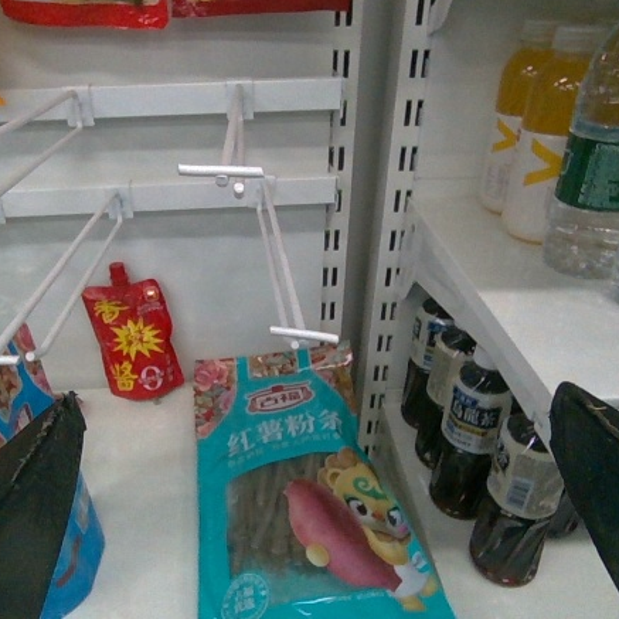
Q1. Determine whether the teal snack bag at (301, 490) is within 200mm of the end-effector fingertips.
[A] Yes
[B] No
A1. [B]

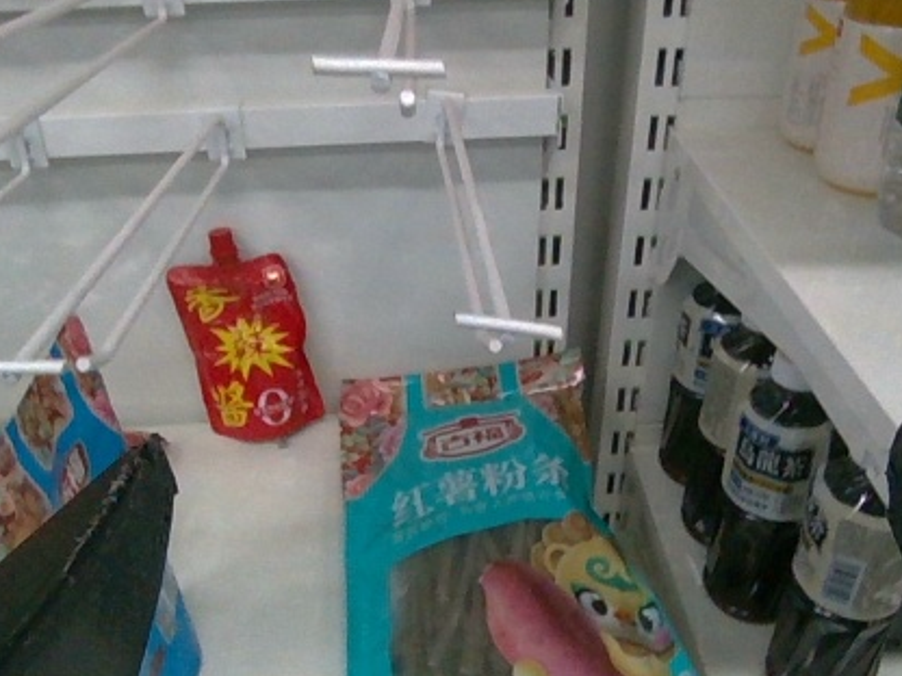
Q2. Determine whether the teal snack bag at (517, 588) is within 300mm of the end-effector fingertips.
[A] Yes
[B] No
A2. [B]

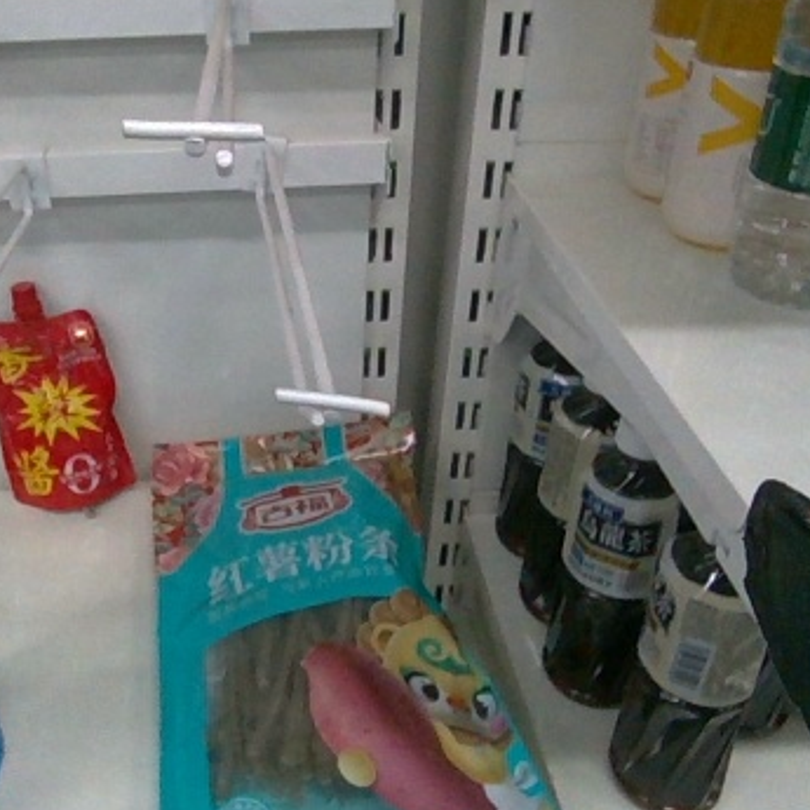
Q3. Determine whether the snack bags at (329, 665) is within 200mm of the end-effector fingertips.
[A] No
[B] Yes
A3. [A]

